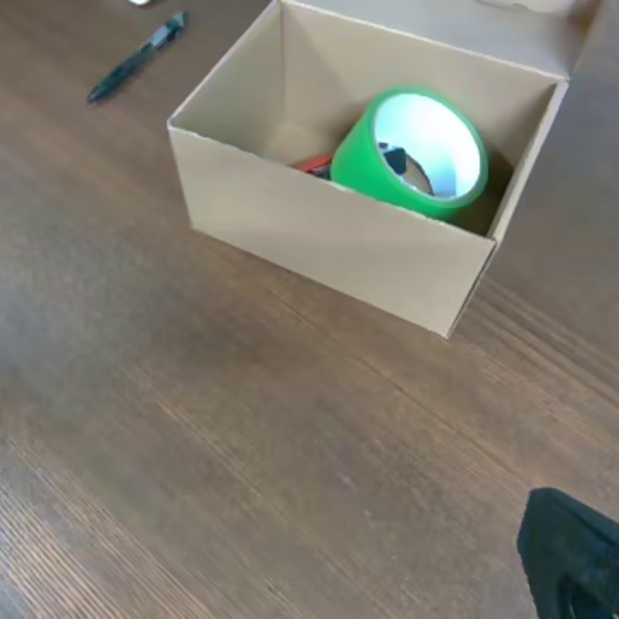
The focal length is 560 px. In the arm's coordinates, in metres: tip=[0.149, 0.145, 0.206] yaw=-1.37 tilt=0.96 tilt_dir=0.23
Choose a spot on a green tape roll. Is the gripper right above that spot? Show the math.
Green tape roll: pixel (410, 119)
Where the gripper would land: (276, 594)
Error right in the image ≈ 0.090 m
Error up in the image ≈ 0.275 m
Image right, in the arm's axes = (cos(yaw), sin(yaw)) = (cos(-1.37), sin(-1.37)) = (0.199, -0.980)
Image up, in the arm's axes = (-sin(yaw), cos(yaw)) = (0.980, 0.199)
Move = error right × image right + error up × image up = 0.090 × (0.199, -0.980) + 0.275 × (0.980, 0.199) = (0.287, -0.033) m
Target = tip + move = (0.149, 0.145) + (0.287, -0.033) = (0.436, 0.112) m
Distance to move = √(0.287² + (-0.033)²) = 0.289 m
Lined up (within 0.02 m)? 0.289 ≥ 0.02, so no
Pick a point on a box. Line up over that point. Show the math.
Box: pixel (325, 50)
Where the gripper would land: (276, 594)
Error right in the image ≈ 0.038 m
Error up in the image ≈ 0.343 m
Image right, in the arm's axes = (cos(yaw), sin(yaw)) = (cos(-1.37), sin(-1.37)) = (0.199, -0.980)
Image up, in the arm's axes = (-sin(yaw), cos(yaw)) = (0.980, 0.199)
Move = error right × image right + error up × image up = 0.038 × (0.199, -0.980) + 0.343 × (0.980, 0.199) = (0.344, 0.031) m
Target = tip + move = (0.149, 0.145) + (0.344, 0.031) = (0.493, 0.176) m
Distance to move = √(0.344² + 0.031²) = 0.345 m
Lined up before the move (within 0.02 m)? 0.345 ≥ 0.02, so no
